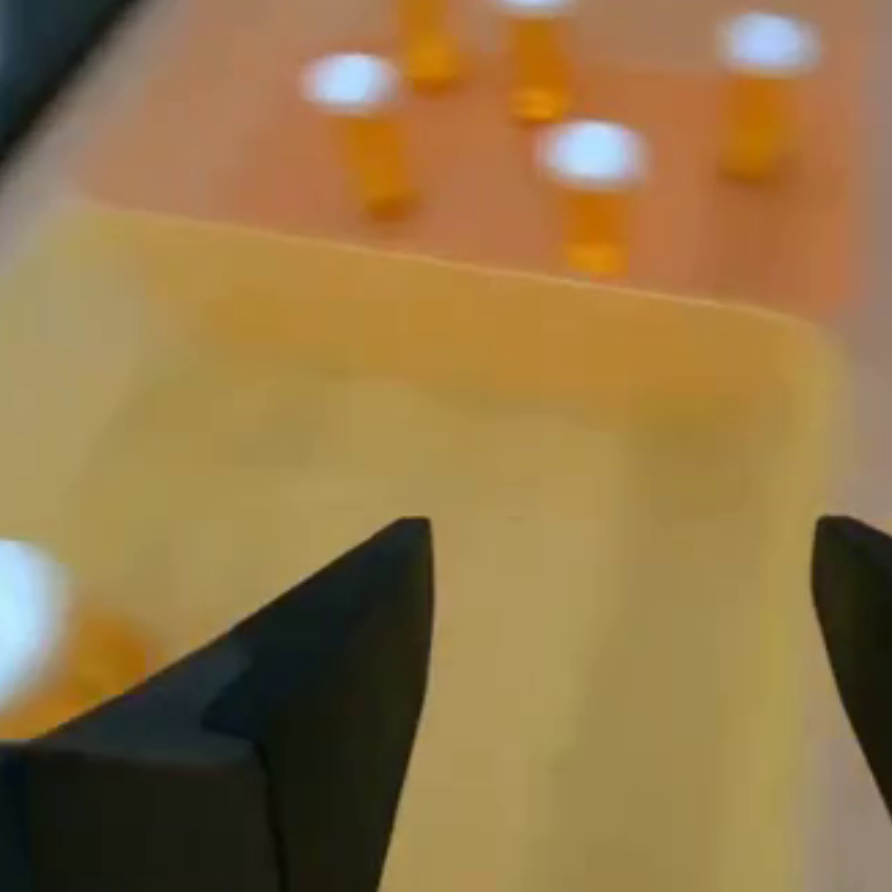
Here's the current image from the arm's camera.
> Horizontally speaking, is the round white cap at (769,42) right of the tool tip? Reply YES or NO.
YES
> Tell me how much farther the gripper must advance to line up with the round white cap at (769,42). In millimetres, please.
Approximately 237 millimetres
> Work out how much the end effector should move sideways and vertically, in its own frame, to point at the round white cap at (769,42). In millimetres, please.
66 millimetres right; 69 millimetres up
